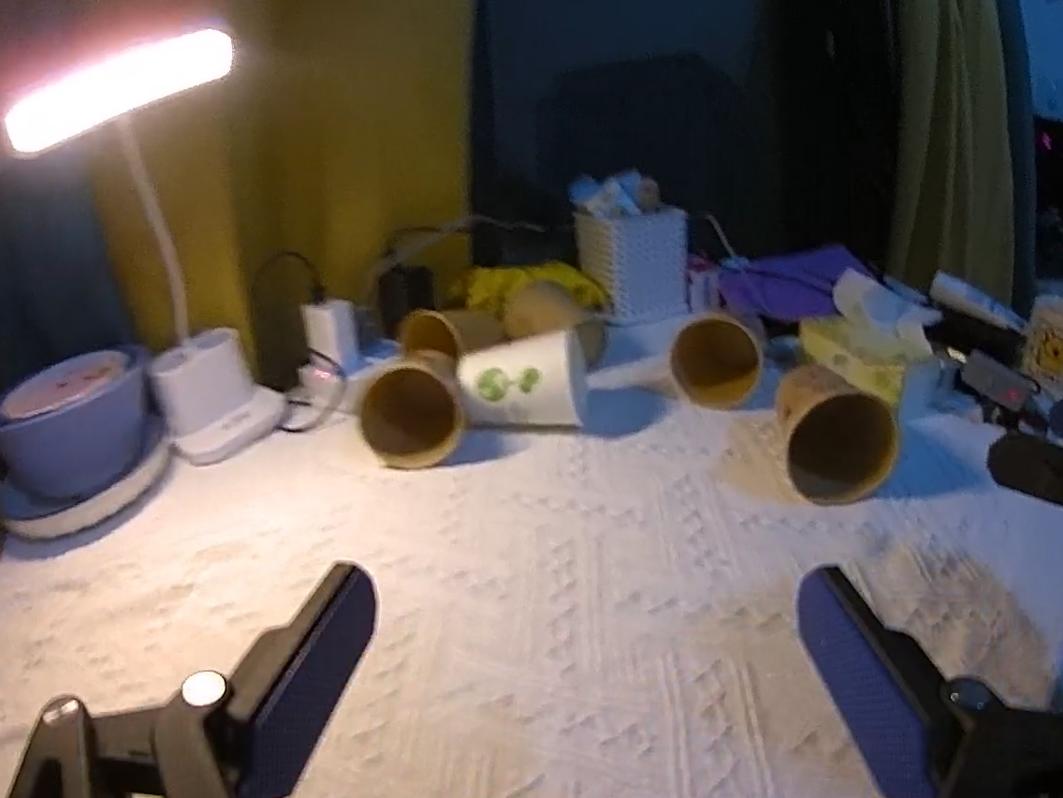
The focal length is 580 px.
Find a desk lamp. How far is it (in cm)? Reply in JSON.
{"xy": [213, 406], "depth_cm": 41.0}
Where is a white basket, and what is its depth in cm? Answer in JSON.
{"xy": [640, 258], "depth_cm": 58.4}
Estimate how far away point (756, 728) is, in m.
0.195
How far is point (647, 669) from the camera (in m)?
0.227
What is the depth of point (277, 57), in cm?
36.8
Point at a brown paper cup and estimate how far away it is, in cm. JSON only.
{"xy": [837, 432], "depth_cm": 34.4}
